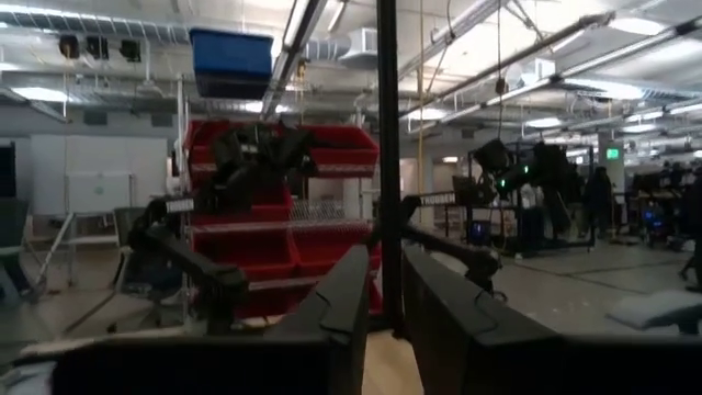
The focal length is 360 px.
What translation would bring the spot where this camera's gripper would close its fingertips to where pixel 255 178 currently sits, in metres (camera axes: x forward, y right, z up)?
(0.517, -0.184, 0.058)

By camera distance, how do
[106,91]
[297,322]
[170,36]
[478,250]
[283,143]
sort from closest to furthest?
1. [297,322]
2. [283,143]
3. [478,250]
4. [170,36]
5. [106,91]

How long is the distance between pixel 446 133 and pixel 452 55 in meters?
1.254

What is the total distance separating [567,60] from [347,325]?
17.018 feet

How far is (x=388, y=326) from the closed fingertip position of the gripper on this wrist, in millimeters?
711

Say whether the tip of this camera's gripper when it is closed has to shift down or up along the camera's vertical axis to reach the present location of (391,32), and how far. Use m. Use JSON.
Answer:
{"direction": "up", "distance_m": 0.393}

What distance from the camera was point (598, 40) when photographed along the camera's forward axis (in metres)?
3.731

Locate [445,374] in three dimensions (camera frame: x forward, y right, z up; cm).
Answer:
(7.1, 1.9, -3.5)

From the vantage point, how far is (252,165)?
579mm

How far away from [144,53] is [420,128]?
361.7 centimetres

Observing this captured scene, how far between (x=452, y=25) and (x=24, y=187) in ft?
16.169

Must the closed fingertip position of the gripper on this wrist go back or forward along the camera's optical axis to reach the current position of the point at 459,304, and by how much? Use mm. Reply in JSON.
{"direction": "back", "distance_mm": 41}

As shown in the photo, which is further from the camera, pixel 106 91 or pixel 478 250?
pixel 106 91

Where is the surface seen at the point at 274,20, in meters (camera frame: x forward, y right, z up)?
(3.691, -0.823, 1.882)

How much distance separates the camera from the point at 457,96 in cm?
514.8

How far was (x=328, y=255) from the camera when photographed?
209.2cm

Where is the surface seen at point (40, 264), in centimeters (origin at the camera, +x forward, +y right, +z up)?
(377.4, -336.7, -69.3)

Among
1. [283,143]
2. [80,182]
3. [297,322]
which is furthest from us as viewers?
[80,182]

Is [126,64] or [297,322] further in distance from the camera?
[126,64]

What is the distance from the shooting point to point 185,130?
202.8 centimetres

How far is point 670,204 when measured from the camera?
16.204 ft

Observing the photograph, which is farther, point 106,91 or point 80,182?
point 106,91

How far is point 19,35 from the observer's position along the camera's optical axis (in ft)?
12.563

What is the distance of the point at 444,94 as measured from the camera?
498.4 centimetres

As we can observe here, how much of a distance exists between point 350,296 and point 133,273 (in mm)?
3096

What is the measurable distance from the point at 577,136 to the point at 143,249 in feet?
19.903

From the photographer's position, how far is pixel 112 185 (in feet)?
13.567
